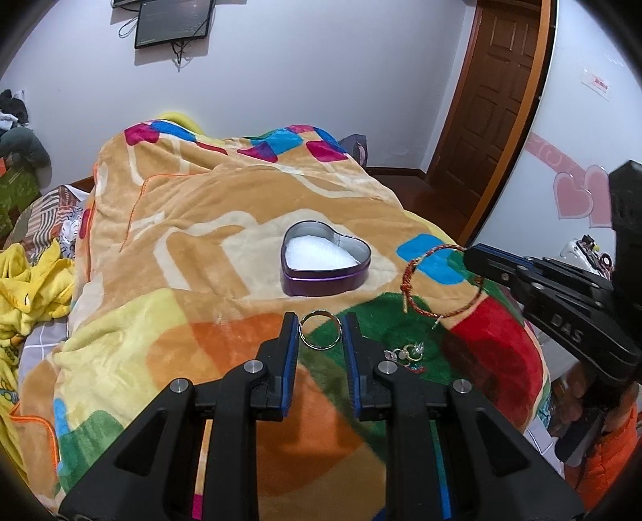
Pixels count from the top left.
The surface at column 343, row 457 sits 0.124 m from the camera.
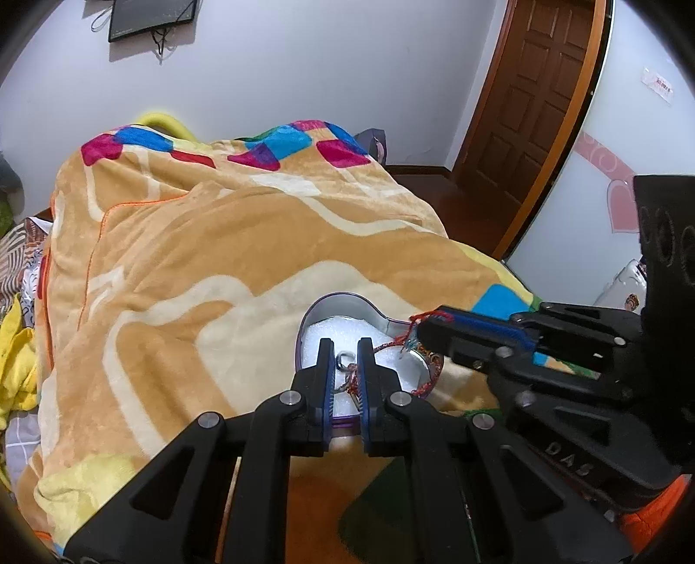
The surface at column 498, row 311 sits 0.246 m from the camera.
